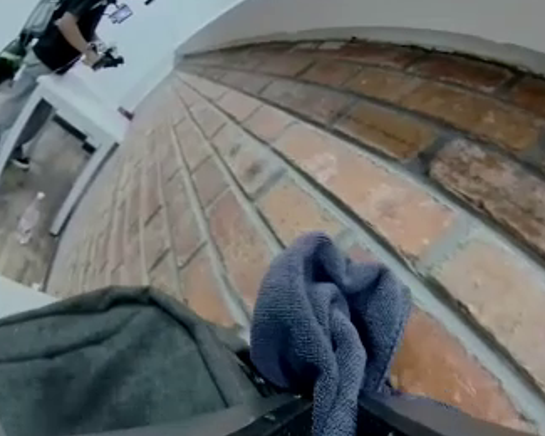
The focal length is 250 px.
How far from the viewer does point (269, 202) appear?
26.0 cm

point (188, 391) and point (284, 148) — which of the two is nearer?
point (188, 391)

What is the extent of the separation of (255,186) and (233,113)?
0.831 feet

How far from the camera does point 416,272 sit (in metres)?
0.13

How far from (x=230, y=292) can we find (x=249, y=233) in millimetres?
60

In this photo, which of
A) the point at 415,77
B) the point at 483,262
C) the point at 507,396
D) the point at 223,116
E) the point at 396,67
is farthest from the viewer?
the point at 223,116

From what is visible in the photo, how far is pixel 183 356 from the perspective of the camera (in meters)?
0.12

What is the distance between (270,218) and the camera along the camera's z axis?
24.4 centimetres

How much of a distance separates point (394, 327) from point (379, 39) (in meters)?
0.41

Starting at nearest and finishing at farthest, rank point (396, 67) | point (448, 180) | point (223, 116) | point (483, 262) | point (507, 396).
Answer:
1. point (507, 396)
2. point (483, 262)
3. point (448, 180)
4. point (396, 67)
5. point (223, 116)

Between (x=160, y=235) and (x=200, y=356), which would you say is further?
(x=160, y=235)

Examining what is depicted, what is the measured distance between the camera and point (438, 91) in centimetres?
20.7

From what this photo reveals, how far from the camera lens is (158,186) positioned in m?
0.51

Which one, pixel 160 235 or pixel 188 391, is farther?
pixel 160 235

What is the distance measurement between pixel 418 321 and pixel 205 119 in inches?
22.81

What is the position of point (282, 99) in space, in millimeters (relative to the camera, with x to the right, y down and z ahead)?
(10, -180, 386)

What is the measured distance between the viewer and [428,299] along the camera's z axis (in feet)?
0.40

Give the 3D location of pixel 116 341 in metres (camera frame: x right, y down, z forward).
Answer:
(-0.095, 0.066, 0.132)

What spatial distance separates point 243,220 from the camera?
269 mm

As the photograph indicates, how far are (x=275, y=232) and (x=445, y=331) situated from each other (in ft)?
0.52

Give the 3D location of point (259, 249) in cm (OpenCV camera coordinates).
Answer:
(-1.2, 2.8, 23.1)

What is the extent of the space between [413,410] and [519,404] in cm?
7.0

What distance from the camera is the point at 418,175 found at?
17.1 cm
